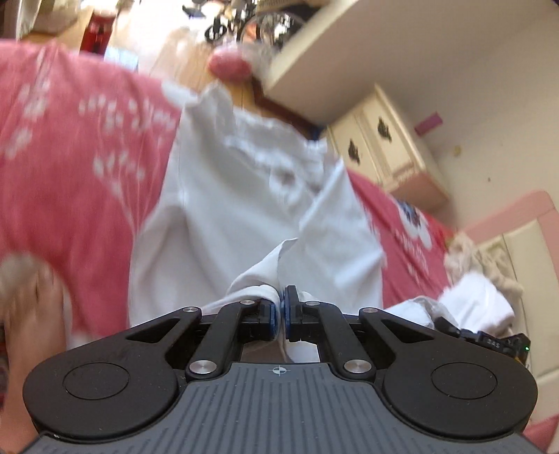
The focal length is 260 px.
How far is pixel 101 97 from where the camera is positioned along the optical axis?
0.752 ft

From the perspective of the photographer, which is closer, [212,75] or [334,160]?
[334,160]

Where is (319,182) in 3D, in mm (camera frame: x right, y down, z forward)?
(60, -74, 400)

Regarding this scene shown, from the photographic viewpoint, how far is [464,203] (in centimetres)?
105.5

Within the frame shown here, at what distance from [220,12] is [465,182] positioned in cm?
176.7

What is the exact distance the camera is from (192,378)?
0.186ft

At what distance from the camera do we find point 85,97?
213 millimetres

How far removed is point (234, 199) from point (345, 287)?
0.625 feet

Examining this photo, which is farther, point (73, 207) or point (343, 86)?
point (343, 86)

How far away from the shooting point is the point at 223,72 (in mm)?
1209

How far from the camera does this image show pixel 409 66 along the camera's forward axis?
3.572 ft

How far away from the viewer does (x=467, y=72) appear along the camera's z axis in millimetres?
1043

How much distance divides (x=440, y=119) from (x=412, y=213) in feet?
2.565

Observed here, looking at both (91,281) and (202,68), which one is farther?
(202,68)

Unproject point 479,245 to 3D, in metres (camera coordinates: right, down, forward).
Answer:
(0.824, 0.064, 0.853)

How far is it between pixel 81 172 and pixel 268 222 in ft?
0.707

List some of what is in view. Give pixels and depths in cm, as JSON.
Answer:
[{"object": "pink floral bedspread", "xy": [70, 157], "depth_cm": 18.7}, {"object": "cream cabinet", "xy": [384, 140], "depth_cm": 101.6}]

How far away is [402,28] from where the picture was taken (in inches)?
35.01
